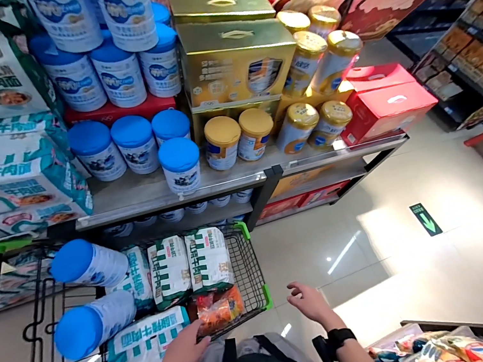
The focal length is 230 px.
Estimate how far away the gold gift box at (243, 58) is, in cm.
78.4
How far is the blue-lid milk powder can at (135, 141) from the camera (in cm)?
83.8
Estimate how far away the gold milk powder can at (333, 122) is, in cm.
100.9
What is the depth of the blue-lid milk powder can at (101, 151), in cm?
82.3
